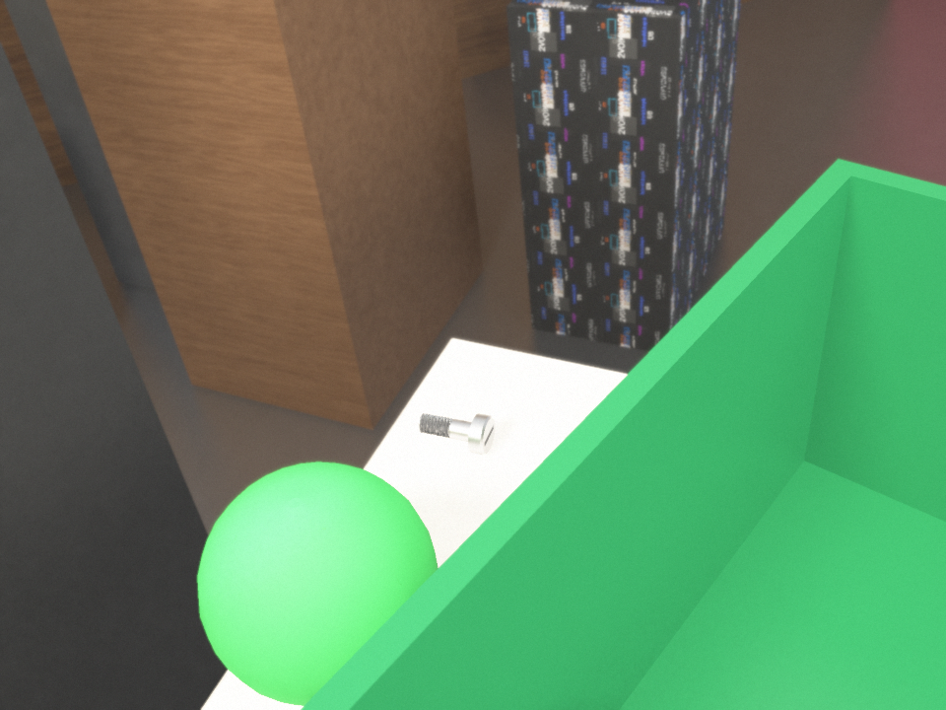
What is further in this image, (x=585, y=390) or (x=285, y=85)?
(x=285, y=85)

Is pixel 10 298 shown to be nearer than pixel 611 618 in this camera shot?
No

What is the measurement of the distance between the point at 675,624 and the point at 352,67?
4.123 ft

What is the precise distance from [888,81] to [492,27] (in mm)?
1021

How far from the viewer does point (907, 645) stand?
11.82 inches

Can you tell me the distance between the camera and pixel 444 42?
1692mm

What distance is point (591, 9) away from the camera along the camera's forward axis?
1442 mm

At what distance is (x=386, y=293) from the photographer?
167.3 centimetres

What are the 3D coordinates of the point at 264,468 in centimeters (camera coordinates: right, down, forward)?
(-35.0, 19.1, 168.4)

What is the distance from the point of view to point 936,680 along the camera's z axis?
291 millimetres

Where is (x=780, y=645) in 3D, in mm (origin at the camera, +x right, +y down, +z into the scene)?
(94, 88, 304)

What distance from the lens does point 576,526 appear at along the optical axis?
0.725ft

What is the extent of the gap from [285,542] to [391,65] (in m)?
1.37

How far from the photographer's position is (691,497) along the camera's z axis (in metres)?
0.28

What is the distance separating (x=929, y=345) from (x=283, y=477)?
7.67 inches

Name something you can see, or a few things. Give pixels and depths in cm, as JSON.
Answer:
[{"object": "bolt", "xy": [461, 430], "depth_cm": 37.8}]

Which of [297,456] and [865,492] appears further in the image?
[297,456]

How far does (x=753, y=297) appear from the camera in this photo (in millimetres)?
257
